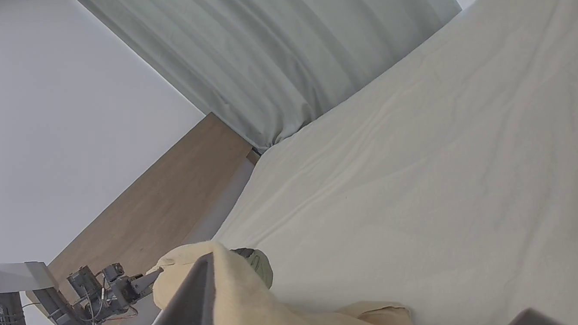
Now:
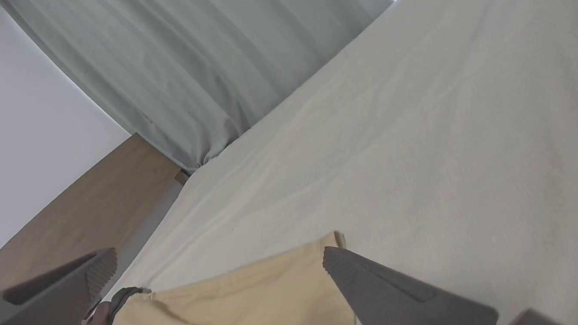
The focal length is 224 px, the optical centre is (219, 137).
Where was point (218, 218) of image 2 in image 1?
[323, 189]
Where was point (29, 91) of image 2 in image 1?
[107, 72]
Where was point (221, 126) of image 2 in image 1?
[298, 110]
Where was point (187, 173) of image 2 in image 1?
[258, 151]
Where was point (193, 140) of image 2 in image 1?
[267, 121]
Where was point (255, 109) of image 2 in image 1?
[331, 96]
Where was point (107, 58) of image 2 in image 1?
[186, 42]
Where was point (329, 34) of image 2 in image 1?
[404, 33]
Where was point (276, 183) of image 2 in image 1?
[379, 161]
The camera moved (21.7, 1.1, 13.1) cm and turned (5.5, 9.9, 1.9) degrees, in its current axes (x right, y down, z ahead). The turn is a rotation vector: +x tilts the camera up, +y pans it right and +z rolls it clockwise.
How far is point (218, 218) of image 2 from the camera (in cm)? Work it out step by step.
Match in image 1: (323, 189)
Lens distortion: too large to triangulate
Estimated depth ≈ 55.0 cm
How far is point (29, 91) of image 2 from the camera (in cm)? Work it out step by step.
Match in image 1: (107, 72)
Lens distortion: too large to triangulate
Estimated depth ≈ 119.2 cm
